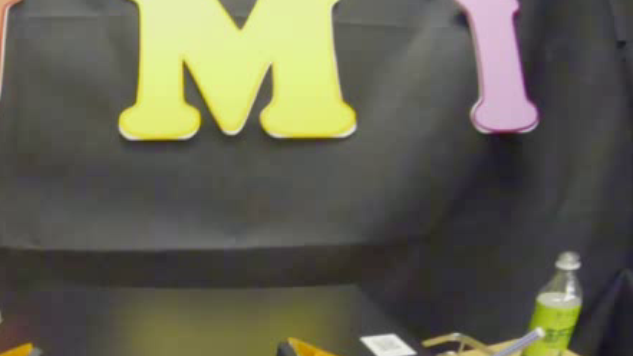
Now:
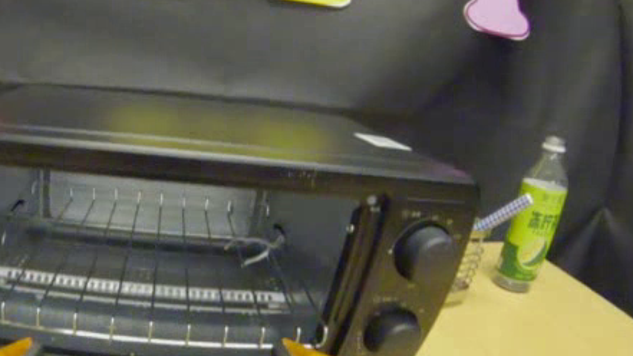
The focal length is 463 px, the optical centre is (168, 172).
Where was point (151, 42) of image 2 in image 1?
[159, 199]
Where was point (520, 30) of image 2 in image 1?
[528, 121]
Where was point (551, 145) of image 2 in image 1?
[565, 263]
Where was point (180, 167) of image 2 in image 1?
out of view
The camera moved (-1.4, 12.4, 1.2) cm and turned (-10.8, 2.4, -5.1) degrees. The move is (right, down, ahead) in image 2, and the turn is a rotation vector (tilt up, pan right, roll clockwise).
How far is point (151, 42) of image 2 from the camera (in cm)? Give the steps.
In image 1: (159, 199)
Lens distortion: too large to triangulate
Depth by eye ~ 60.2 cm
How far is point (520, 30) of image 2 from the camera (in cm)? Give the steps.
In image 1: (528, 121)
Lens distortion: too large to triangulate
Depth by eye ~ 60.7 cm
